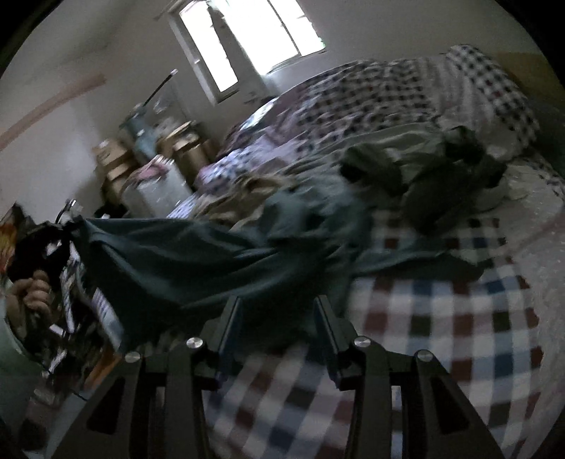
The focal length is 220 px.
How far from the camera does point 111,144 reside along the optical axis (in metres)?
1.331

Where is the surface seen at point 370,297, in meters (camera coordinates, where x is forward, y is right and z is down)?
(0.229, 0.106, 0.061)

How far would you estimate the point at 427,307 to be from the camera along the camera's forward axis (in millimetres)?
187

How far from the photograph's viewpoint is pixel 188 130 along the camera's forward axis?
1.474 m

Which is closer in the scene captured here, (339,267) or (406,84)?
(339,267)

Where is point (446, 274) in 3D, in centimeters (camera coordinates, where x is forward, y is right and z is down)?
(20.1, 20.1, 3.6)

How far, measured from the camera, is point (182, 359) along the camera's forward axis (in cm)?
6.5

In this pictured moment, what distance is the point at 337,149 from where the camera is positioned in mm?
594

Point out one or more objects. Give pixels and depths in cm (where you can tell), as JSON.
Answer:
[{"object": "rumpled checked quilt", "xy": [388, 91], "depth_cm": 60.5}, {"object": "dark teal cloth garment", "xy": [198, 261]}]

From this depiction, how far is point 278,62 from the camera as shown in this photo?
44.07 inches

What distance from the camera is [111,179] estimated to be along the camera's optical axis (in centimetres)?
131.7

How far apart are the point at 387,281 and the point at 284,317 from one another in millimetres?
130

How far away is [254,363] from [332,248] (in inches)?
6.58

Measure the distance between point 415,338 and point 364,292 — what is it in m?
0.085

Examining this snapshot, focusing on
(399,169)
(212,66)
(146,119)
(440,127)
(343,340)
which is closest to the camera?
(343,340)

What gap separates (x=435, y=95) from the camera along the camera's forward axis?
0.491m

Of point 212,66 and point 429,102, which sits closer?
point 429,102

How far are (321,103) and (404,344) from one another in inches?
34.60
